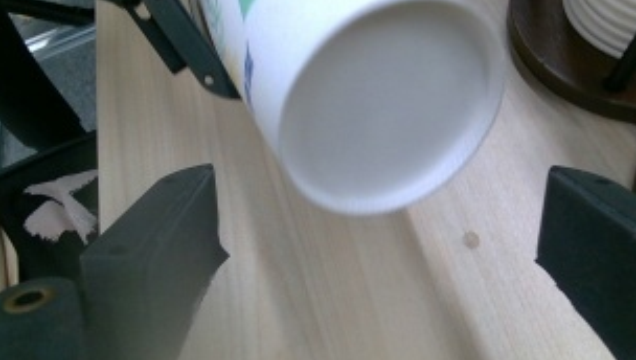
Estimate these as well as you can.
The estimated depth of pixel (x=521, y=176) from the camera is 17.3 centimetres.
The camera sees pixel (x=385, y=277) at a depth of 17.1 centimetres.
The photo places pixel (x=180, y=289) at a depth of 7.6 centimetres.
